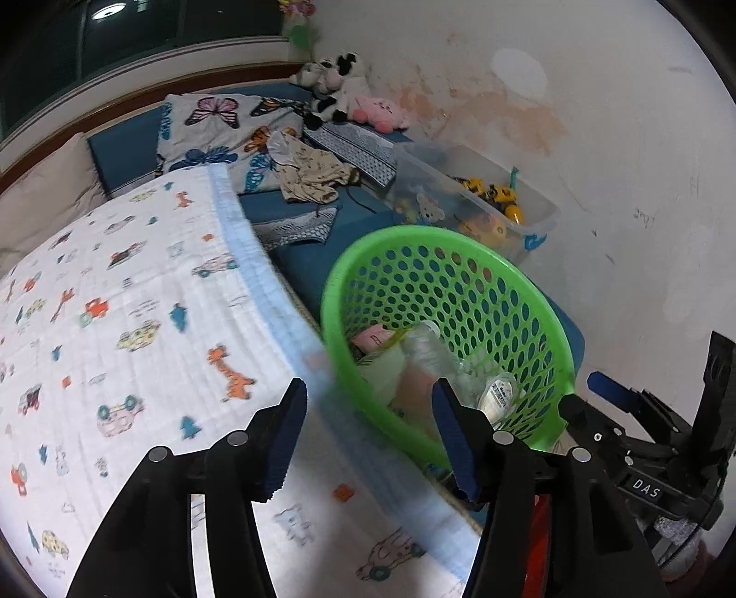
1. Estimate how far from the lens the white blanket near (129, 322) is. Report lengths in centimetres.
Roughly 19.4 centimetres.
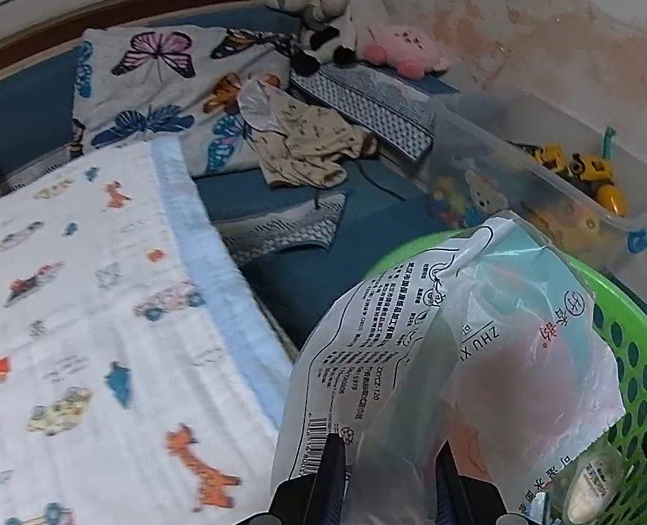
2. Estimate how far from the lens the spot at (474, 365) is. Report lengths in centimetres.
Roughly 12.1 centimetres.
